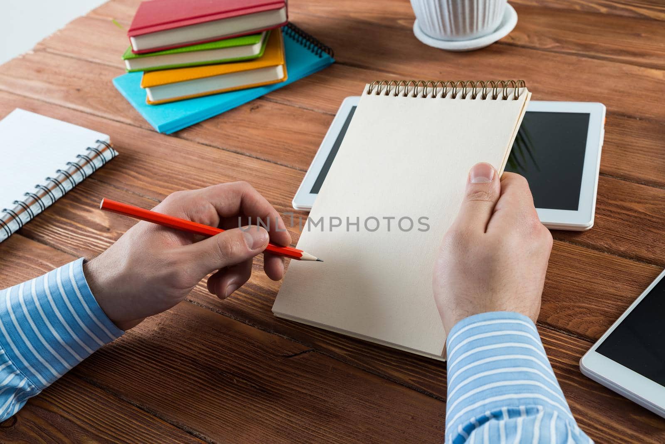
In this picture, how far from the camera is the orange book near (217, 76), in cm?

76.0cm from the camera.

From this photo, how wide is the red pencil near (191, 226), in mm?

Approximately 6mm.

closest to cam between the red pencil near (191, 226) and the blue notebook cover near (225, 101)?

The red pencil is nearer the lens.

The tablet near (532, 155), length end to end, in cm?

Approximately 22.5cm.

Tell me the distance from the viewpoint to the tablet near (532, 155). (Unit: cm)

It's about 61.7cm away.

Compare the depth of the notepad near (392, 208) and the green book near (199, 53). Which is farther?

That's the green book.

